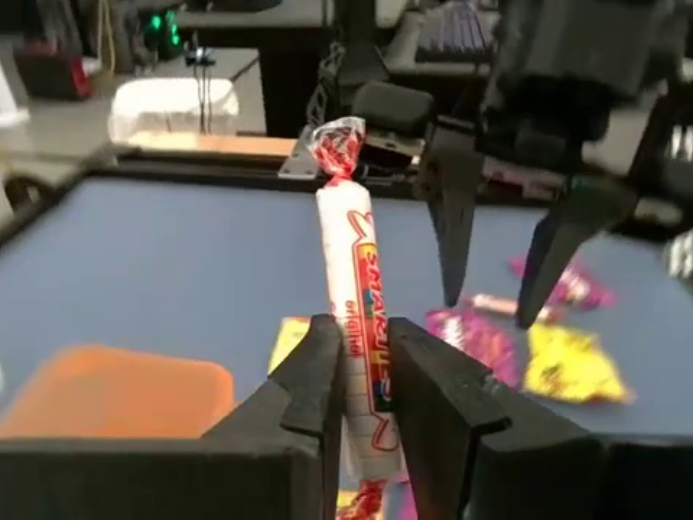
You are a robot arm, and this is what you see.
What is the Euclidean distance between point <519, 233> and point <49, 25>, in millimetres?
4473
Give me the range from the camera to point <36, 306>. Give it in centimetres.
43.4
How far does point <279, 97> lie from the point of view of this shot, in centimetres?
153.7
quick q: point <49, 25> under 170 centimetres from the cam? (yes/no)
no
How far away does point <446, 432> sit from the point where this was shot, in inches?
2.7
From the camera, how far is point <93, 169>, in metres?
0.655
